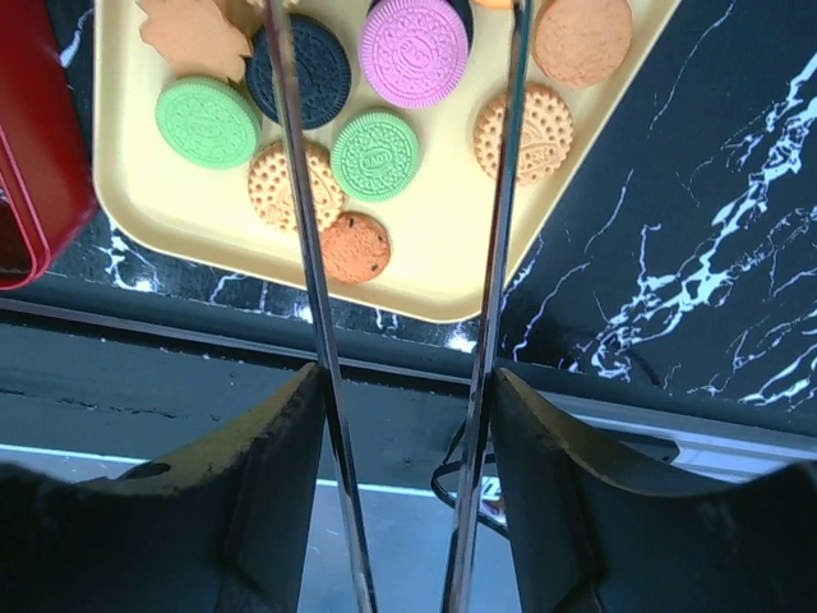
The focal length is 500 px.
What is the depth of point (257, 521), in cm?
8.1
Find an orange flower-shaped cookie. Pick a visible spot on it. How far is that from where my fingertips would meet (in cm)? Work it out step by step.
Where the fingertips would meet: pixel (407, 377), depth ≈ 14.9 cm
Orange flower-shaped cookie: pixel (192, 32), depth ≈ 19.6 cm
Forward = object depth - fingertip depth = 19.6 - 14.9 = 4.7 cm
Right of the fingertips ≈ -8.6 cm
Down from the fingertips ≈ -13.0 cm
Total distance = √(forward² + right² + down²) = √(4.7² + (-8.6)² + (-13.0)²) = 16.3 cm
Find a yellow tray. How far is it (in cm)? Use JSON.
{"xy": [185, 211], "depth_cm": 26.0}
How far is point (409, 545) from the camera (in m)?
0.51
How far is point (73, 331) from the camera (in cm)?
30.7
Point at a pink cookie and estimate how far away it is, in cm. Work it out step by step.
Pixel: (415, 38)
Edge pixels: (359, 54), (467, 54)
Apparent size = 467 - 359 = 108 px
True size ≈ 4.5 cm
Depth = focal length · true size / apparent size = 500 · 4.5 / 108 = 20.8 cm
